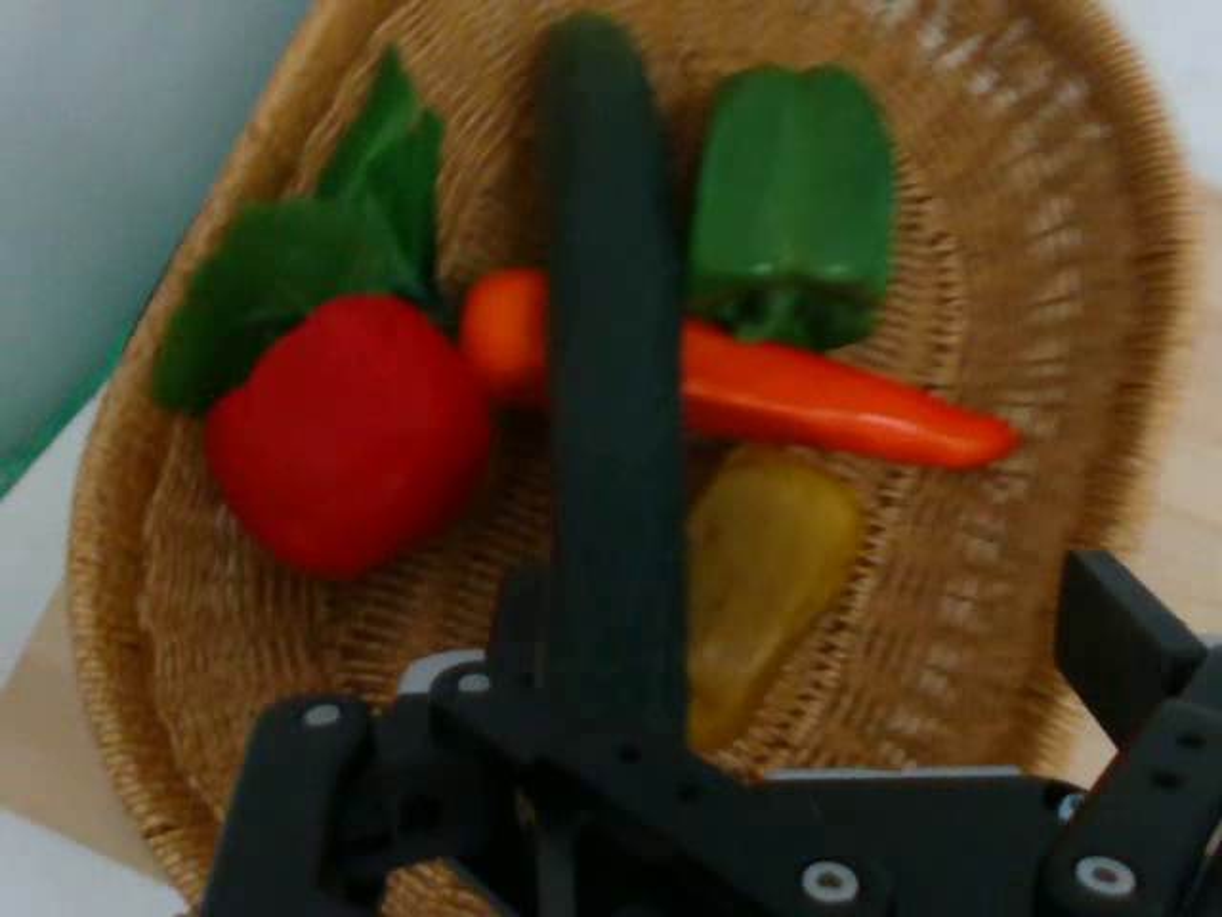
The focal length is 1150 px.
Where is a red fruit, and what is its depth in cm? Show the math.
Location: (350, 447)
Opposite edges: (246, 528), (457, 355)
Size in pixels = sqrt((457 - 246)^2 + (528 - 355)^2) = 273 px
Real size: about 7.5 cm
Depth = focal length * real size / size in pixels = 1150 * 7.5 / 273 = 31.6 cm
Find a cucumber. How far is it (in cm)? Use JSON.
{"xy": [617, 606], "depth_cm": 28.3}
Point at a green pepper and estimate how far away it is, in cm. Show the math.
Location: (795, 195)
Opposite edges: (780, 340), (814, 69)
Size in pixels = sqrt((814 - 780)^2 + (340 - 69)^2) = 273 px
Real size: about 8.1 cm
Depth = focal length * real size / size in pixels = 1150 * 8.1 / 273 = 34.1 cm
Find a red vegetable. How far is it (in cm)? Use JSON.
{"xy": [770, 392], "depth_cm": 34.8}
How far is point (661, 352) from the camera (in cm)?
31.2
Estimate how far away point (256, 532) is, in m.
0.316
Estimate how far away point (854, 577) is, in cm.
36.8
